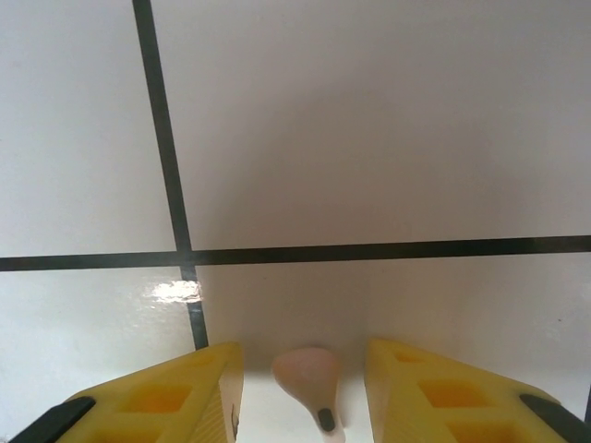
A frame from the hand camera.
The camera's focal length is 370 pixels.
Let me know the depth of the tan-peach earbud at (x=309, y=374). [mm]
about 91 millimetres
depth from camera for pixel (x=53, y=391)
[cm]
about 10.8 centimetres
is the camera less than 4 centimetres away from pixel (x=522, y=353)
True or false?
false
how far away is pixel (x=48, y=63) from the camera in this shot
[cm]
about 7.9 centimetres
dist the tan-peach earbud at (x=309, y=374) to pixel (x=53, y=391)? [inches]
about 3.1 inches
